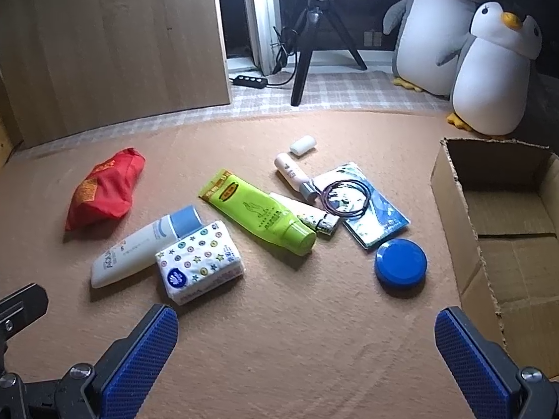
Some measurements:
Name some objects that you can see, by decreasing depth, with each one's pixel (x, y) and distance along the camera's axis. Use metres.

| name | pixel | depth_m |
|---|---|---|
| white cap | [308, 142] | 0.392 |
| small white bottle | [292, 173] | 0.348 |
| penguin plush toy | [490, 91] | 0.341 |
| red cloth pouch | [106, 192] | 0.325 |
| green tube | [264, 217] | 0.314 |
| blue flat package | [382, 220] | 0.314 |
| white bottle | [137, 251] | 0.281 |
| blue round container | [400, 263] | 0.273 |
| tissue pack | [200, 262] | 0.267 |

